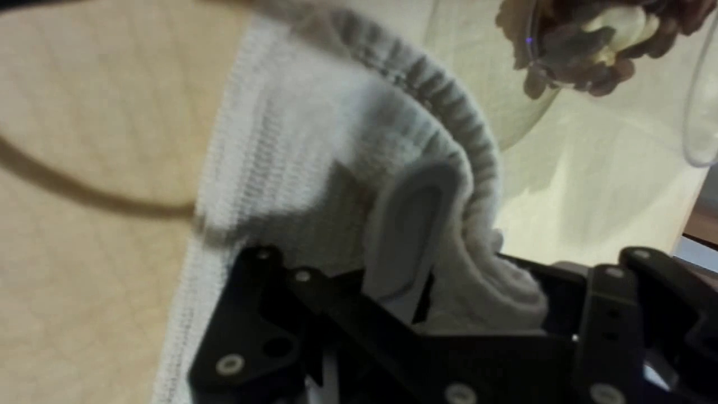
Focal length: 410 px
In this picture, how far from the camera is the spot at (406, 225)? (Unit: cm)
14.5
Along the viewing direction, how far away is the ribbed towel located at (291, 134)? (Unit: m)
0.140
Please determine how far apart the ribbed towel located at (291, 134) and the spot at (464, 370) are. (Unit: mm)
94
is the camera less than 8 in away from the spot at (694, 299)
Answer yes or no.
Yes
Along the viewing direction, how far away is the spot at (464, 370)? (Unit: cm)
7.5
